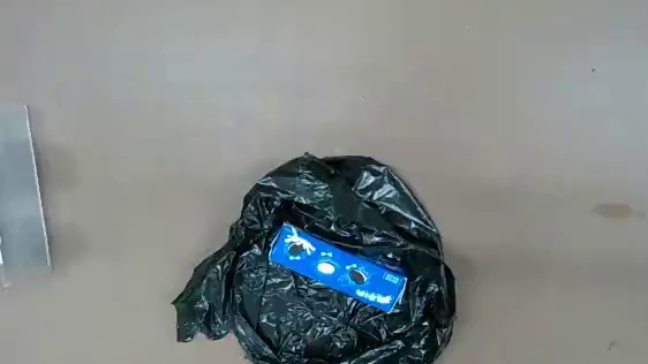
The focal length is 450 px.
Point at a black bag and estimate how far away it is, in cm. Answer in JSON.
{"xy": [347, 361], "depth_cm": 65.5}
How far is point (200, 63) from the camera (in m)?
0.580
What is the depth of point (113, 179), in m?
0.618
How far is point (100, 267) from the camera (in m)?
0.649
